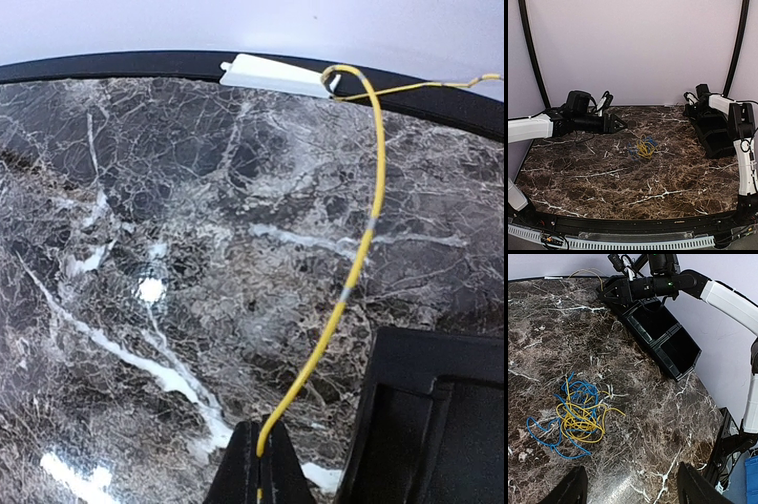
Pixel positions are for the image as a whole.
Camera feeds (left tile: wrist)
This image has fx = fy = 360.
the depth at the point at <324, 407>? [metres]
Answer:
Roughly 0.118 metres.
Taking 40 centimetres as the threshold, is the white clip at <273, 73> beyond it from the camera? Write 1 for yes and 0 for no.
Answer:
0
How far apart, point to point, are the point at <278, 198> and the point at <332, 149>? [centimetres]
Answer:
Roughly 3.0 centimetres.
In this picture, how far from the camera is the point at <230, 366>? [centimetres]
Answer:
Roughly 13.0 centimetres.
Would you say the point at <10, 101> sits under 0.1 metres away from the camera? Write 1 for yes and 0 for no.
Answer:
0
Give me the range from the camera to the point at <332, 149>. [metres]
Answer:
Roughly 0.138 metres.
